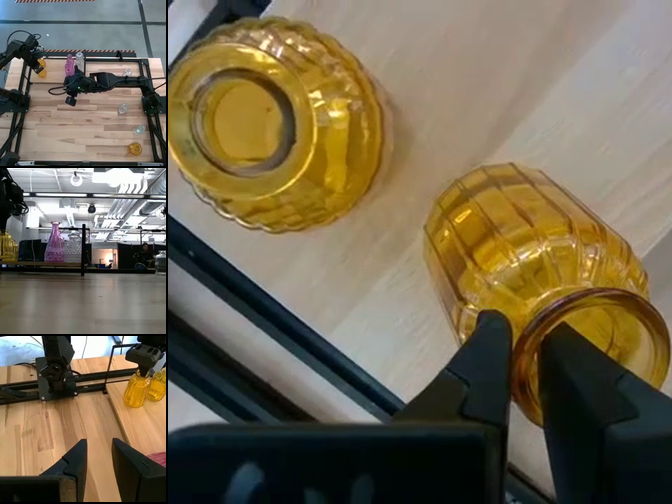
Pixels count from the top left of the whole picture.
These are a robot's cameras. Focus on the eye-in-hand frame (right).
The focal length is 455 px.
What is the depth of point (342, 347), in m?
0.22
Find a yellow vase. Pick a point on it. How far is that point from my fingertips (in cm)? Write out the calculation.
Where the fingertips would meet: pixel (527, 335), depth ≈ 11.0 cm
Yellow vase: pixel (528, 269), depth ≈ 10.9 cm
Ahead = object depth - fingertip depth = 10.9 - 11.0 = -0.1 cm
Right of the fingertips ≈ 0.0 cm
Down from the fingertips ≈ -1.6 cm
Straight-line distance = sqrt(ahead^2 + right^2 + down^2) = sqrt((-0.1)^2 + 0.0^2 + (-1.6)^2) = 1.6 cm
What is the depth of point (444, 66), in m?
0.20
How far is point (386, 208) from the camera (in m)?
0.20
